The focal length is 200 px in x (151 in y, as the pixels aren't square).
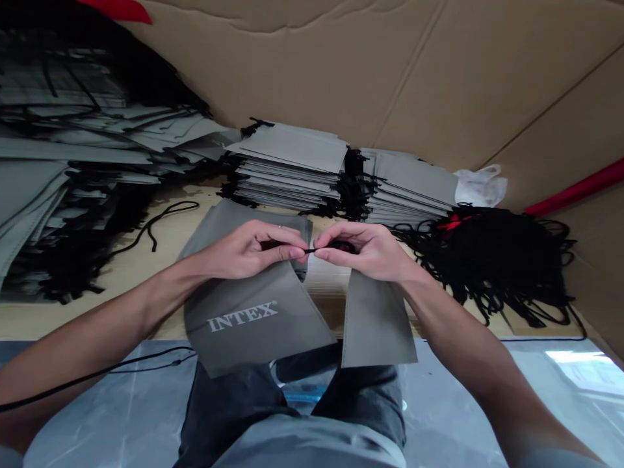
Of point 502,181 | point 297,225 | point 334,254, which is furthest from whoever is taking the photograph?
point 502,181

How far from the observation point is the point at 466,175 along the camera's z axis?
552mm

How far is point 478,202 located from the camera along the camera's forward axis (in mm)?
571

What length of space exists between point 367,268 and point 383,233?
0.056 m

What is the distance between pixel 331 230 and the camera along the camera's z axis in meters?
0.236

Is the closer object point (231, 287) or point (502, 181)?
point (231, 287)

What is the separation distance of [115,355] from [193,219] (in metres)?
0.281

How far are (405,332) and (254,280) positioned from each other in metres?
0.247

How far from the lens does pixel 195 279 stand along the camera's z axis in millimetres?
217

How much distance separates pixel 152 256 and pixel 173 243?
4.0 centimetres

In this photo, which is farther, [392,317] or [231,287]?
[392,317]

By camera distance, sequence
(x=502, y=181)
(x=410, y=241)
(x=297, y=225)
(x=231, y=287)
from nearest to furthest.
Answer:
(x=231, y=287), (x=297, y=225), (x=410, y=241), (x=502, y=181)

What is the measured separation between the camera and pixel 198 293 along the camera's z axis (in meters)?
0.278

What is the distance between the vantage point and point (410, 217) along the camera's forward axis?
0.451 meters

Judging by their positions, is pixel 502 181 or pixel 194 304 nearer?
pixel 194 304

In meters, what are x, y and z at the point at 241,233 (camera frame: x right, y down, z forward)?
(-0.075, 0.000, 0.218)

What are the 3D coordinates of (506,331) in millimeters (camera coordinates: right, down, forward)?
(327, 219, 338)

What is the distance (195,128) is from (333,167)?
0.905 feet

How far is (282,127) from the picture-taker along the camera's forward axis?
0.427m

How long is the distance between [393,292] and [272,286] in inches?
7.73

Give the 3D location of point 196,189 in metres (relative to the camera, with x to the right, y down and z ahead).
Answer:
(-0.262, -0.133, 0.464)

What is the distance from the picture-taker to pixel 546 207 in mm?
416

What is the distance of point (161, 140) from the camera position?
13.04 inches
